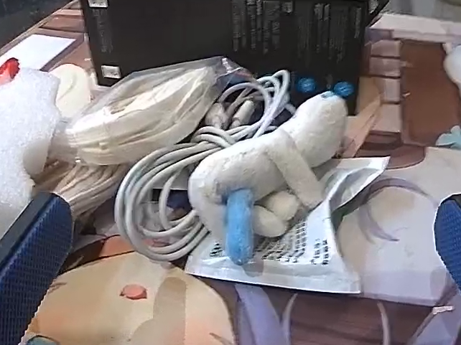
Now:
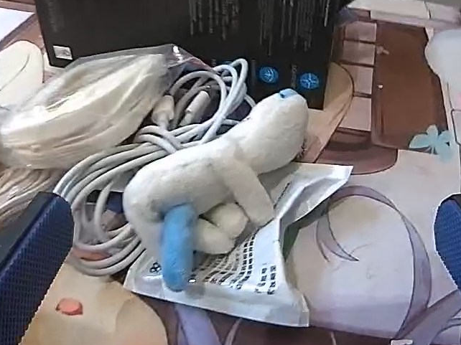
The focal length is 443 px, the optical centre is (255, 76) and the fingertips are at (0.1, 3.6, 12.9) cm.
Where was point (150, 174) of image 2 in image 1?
[213, 162]
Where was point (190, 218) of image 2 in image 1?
[250, 201]
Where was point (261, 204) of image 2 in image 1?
[311, 189]
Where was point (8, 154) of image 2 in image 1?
[75, 153]
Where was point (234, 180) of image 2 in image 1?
[287, 167]
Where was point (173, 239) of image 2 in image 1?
[237, 217]
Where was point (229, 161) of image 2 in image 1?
[283, 149]
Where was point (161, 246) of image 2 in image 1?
[225, 226]
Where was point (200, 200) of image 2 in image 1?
[258, 186]
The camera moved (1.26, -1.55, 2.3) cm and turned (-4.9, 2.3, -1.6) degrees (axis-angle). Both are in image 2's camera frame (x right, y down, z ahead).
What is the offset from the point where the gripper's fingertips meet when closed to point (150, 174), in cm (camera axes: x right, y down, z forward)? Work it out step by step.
In image 1: (213, 162)
Lens distortion: small
Without the rotation = (213, 162) rotated by (4.9, -2.3, 1.6) degrees = (194, 122)
Disparity in y = 122 - 174 = -52 px
Pixels from centre = 122 - 76 = 46 px
Depth = (focal length * move down - pixels from centre * move ahead) / disparity = (443 * (-1.55) - 46 * 2.3) / (-52) = (-686.65 - 105.8) / (-52) = -792.45 / (-52) = 15.2 cm
Right of the camera ~ -3.7 cm
Down from the camera ~ 3.5 cm
From the fingertips = (right, down, depth) - fingertips = (-3.7, 3.5, 15.2) - (0.1, 3.6, 12.9) = (-3.8, -0.1, 2.3) cm
If I closed now, would that point be between the fingertips? no
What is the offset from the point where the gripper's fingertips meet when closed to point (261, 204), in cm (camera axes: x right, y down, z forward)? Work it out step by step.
In image 1: (311, 189)
Lens distortion: small
Without the rotation = (311, 189) rotated by (4.9, -2.3, 1.6) degrees = (290, 150)
Disparity in y = 150 - 204 = -54 px
Pixels from centre = 150 - 76 = 74 px
Depth = (focal length * move down - pixels from centre * move ahead) / disparity = (443 * (-1.55) - 74 * 2.3) / (-54) = (-686.65 - 170.2) / (-54) = -856.85 / (-54) = 15.9 cm
Right of the camera ~ 0.2 cm
Down from the camera ~ 4.8 cm
From the fingertips = (right, down, depth) - fingertips = (0.2, 4.8, 15.9) - (0.1, 3.6, 12.9) = (0.1, 1.2, 3.0) cm
If I closed now, would that point be between the fingertips? no
